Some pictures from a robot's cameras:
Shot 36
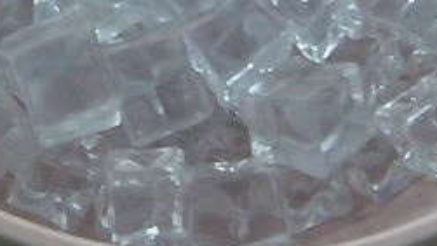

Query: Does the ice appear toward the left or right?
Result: Right
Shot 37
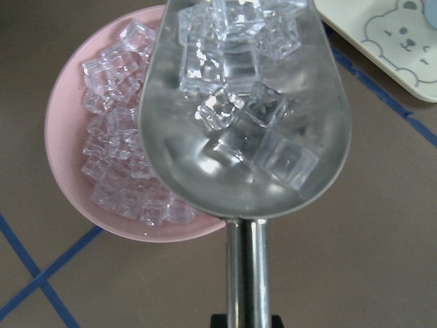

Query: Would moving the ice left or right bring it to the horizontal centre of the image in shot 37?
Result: Left
